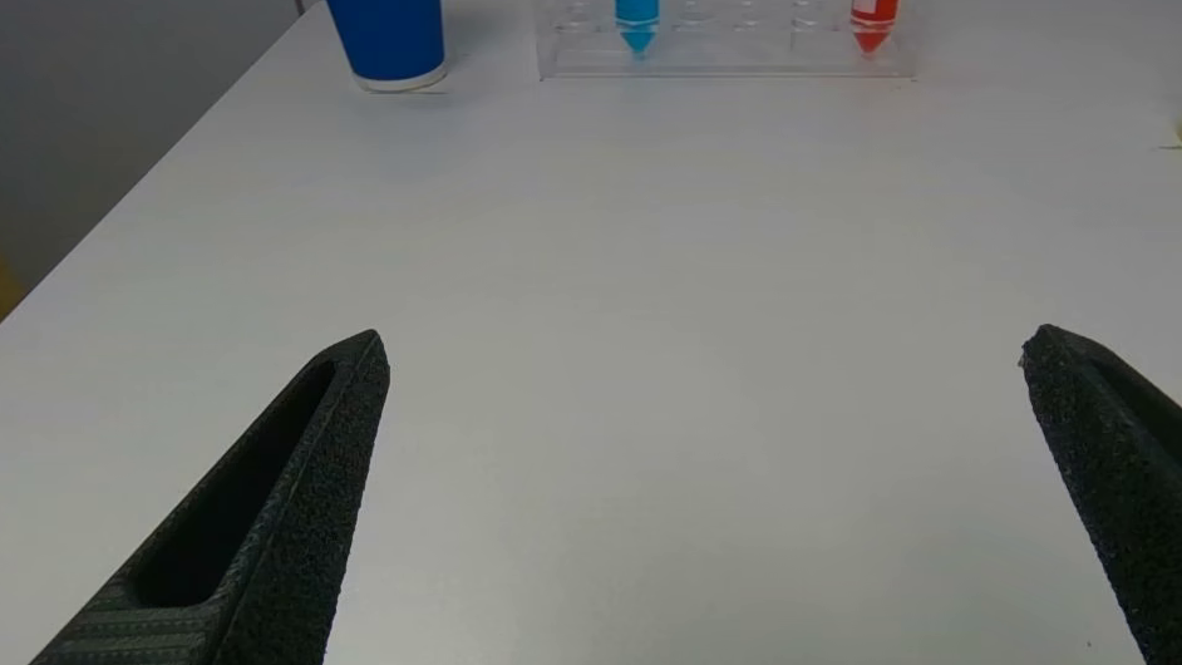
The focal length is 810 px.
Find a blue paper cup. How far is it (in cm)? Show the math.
Location: (394, 33)
Opposite edges: (332, 12), (439, 5)
Span in the image = sqrt((439 - 332)**2 + (12 - 5)**2) = 107 px
Physical span ~ 6.3 cm
Distance from the camera = focal length * physical span / span in the image = 810 * 6.3 / 107 = 47.7 cm
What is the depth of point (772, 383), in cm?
30.9
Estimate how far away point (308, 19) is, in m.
0.620
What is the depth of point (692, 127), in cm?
47.1
